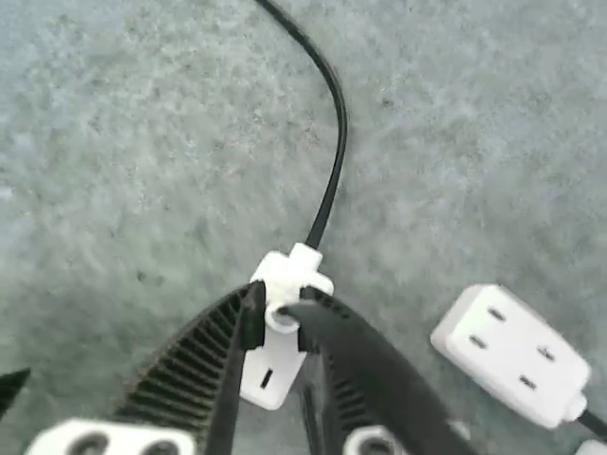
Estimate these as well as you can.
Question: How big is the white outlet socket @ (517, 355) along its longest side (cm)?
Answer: 5.8

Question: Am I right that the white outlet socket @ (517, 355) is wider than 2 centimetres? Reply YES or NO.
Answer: YES.

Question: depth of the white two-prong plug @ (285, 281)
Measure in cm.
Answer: 13.9

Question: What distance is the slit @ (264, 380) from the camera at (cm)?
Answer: 13.6

